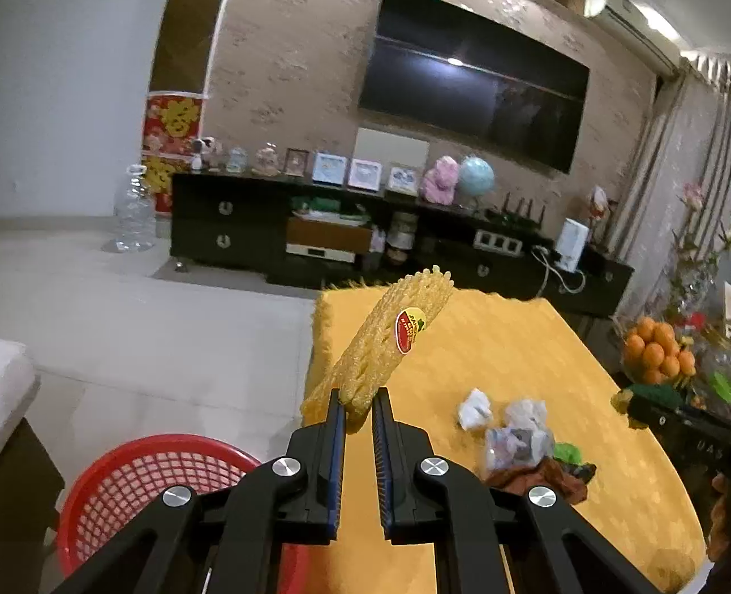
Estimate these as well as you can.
Tell me which of the black TV cabinet located at column 355, row 245 and the yellow table located at column 468, row 347 is more distant from the lens.
=> black TV cabinet
which is nearer, the spot at pixel column 248, row 229 or the red basket located at column 129, row 483
=> red basket located at column 129, row 483
Please tell me whether the green packet located at column 570, row 452 or the spot at pixel column 465, row 357 is farther from the camera.
=> spot at pixel column 465, row 357
Distance of the spot at pixel column 92, row 277 from the lens? Measure in millimeters.
=> 1186
